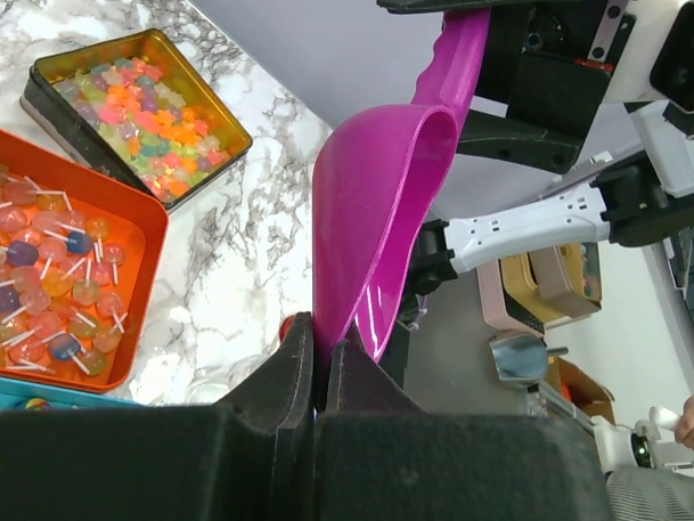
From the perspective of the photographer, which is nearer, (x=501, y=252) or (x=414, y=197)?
(x=414, y=197)

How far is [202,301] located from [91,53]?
27.8cm

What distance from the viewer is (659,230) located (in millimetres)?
502

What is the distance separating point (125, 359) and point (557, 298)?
2.546 feet

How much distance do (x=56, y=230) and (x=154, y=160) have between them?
0.446ft

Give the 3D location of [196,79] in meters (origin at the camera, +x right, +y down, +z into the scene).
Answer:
(-0.180, -0.217, 0.535)

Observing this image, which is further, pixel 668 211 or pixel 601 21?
pixel 668 211

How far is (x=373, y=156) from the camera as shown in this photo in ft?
0.459

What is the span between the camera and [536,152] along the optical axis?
10.57 inches

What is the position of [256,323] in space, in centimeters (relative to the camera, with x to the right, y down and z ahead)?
(-10.6, 7.4, 52.5)

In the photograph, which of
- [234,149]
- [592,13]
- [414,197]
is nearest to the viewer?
[414,197]

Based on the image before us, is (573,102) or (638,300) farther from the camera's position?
(638,300)

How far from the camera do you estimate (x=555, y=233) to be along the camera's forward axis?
54.2 cm

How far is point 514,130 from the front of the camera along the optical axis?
266 millimetres

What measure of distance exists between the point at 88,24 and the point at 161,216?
27.2 cm

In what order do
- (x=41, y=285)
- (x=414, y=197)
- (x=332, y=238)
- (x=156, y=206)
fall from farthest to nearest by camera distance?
(x=156, y=206), (x=41, y=285), (x=414, y=197), (x=332, y=238)

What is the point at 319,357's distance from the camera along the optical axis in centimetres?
10.7

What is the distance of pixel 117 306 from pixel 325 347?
1.193 ft

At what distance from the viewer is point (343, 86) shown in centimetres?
77.0

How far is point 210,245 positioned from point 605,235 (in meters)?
0.468

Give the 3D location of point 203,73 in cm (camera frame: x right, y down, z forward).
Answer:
(-19.9, -25.8, 61.8)

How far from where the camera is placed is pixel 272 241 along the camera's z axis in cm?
59.2

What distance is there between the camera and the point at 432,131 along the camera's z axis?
0.176 meters
